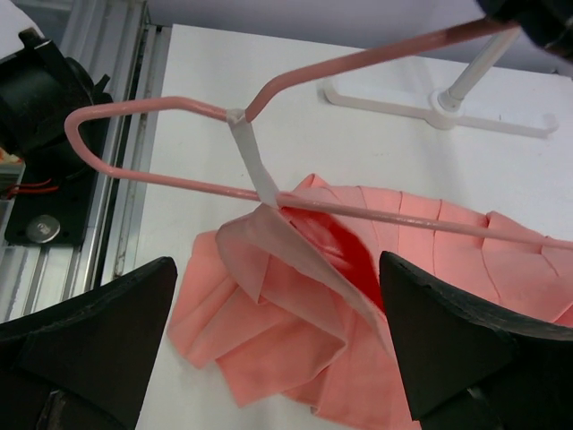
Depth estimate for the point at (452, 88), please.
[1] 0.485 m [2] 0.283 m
1
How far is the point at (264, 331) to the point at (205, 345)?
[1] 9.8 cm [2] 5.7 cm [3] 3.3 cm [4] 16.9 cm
2
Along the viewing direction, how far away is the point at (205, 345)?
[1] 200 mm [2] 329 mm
2
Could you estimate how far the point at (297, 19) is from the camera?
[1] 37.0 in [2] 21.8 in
2
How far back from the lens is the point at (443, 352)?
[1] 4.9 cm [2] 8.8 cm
2
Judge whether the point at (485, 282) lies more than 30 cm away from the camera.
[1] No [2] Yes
2
